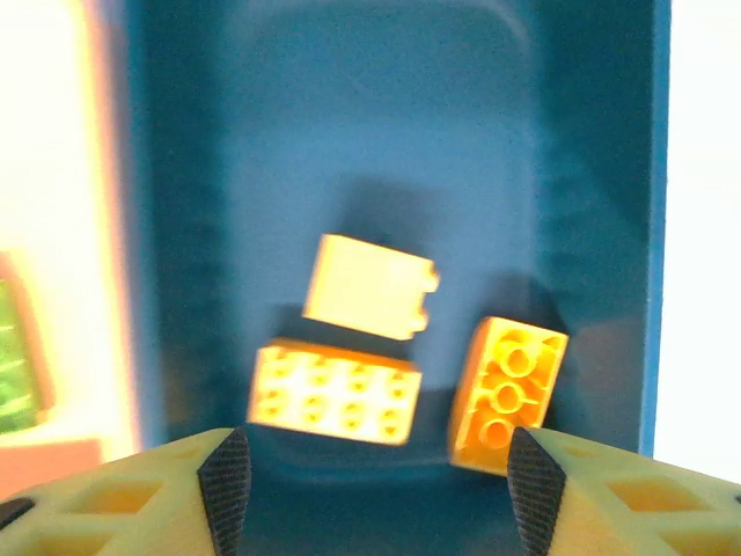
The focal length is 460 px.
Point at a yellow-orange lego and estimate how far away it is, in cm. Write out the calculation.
Position in the image: (513, 365)
Endpoints: (480, 470), (524, 325)
Apparent span = √((524 - 480)² + (470 - 325)²) = 152 px
Actual span ≈ 6.3 cm
Distance = focal length · actual span / apparent span = 460 · 6.3 / 152 = 19.1 cm
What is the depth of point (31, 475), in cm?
20.2
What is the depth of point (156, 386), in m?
0.14
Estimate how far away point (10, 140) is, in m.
0.19
